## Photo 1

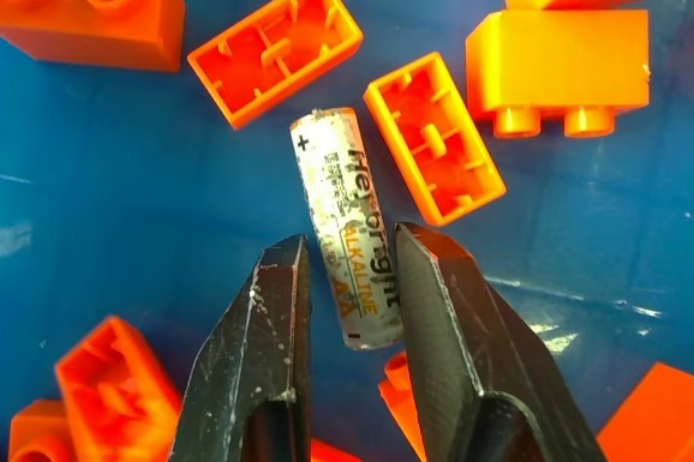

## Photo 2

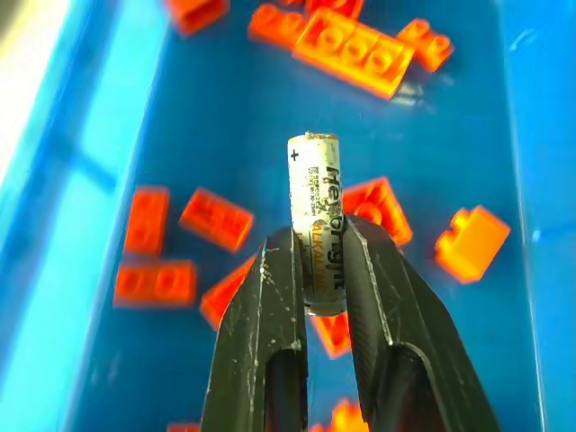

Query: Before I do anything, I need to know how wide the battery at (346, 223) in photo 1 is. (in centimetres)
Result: 1.4 cm.
